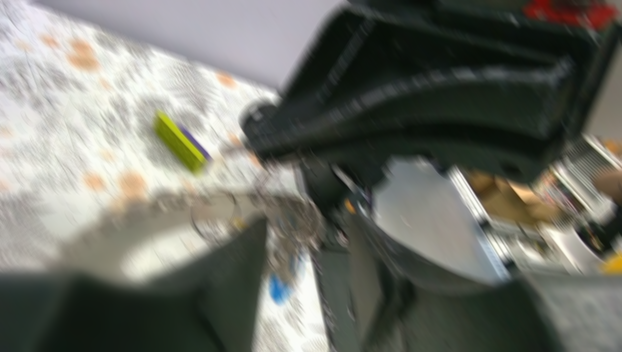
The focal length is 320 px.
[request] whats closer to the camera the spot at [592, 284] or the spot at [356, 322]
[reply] The spot at [592, 284]
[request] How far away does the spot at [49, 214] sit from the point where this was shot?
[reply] Roughly 31.7 centimeters
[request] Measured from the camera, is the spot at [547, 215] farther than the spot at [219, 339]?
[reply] Yep
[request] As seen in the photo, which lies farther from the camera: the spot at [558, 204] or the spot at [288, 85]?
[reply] The spot at [558, 204]
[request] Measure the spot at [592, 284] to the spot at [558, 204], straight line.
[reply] Roughly 340.5 centimeters
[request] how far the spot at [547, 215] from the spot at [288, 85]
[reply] Roughly 335.8 centimeters
